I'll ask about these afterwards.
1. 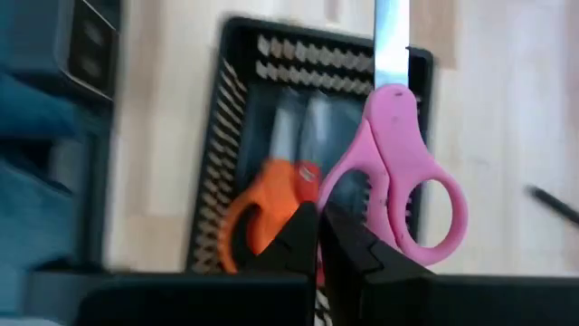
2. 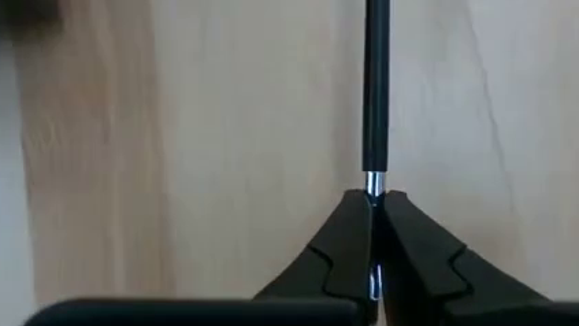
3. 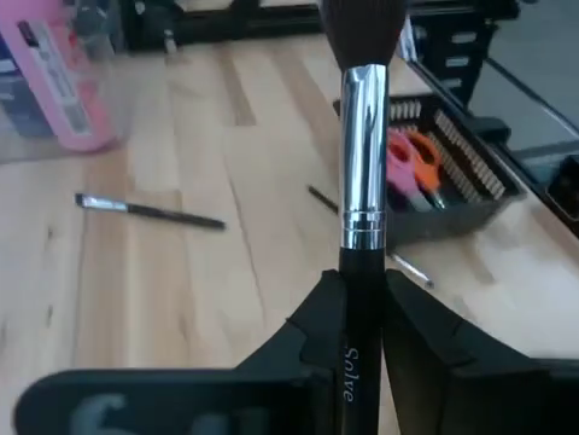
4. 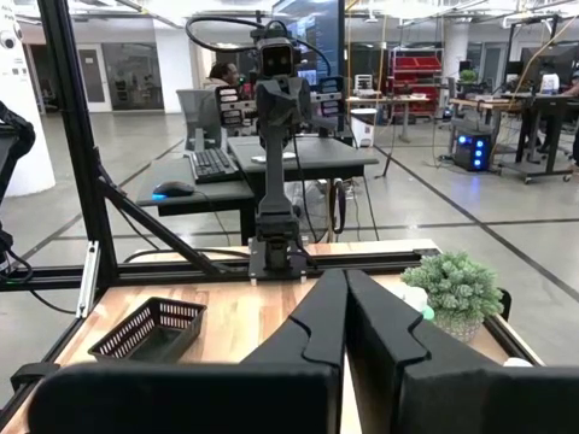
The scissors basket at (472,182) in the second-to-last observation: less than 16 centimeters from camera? No
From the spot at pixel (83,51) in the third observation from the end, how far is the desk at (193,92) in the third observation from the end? They're about 3.4 centimeters apart.
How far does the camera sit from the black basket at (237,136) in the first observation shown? 17.7 centimeters from the camera.
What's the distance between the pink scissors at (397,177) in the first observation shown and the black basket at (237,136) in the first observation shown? 10.3 centimeters or so.
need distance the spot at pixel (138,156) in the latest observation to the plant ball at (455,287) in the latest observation About 395.7 centimeters apart.
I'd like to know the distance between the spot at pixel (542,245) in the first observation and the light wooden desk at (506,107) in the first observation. It's about 10.4 centimeters.
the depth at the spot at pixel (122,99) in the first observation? Looks like 18.1 centimeters.
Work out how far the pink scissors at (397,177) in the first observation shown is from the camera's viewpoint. Close to 10.4 centimeters.
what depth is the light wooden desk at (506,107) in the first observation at It's about 21.5 centimeters away.
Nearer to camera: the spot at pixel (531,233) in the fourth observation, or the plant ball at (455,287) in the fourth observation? The plant ball at (455,287) in the fourth observation, by the look of it.
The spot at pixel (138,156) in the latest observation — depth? Depth: 404.6 centimeters.
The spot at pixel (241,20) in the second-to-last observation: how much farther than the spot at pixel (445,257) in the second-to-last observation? 26.4 centimeters more distance.
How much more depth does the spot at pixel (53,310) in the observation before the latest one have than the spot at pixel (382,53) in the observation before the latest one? Roughly 19.5 centimeters.
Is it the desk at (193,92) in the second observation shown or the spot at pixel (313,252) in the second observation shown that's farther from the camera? The desk at (193,92) in the second observation shown is farther.
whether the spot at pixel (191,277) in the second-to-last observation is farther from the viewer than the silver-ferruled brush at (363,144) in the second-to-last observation Yes
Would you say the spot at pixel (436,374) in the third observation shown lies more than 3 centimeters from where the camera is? Yes
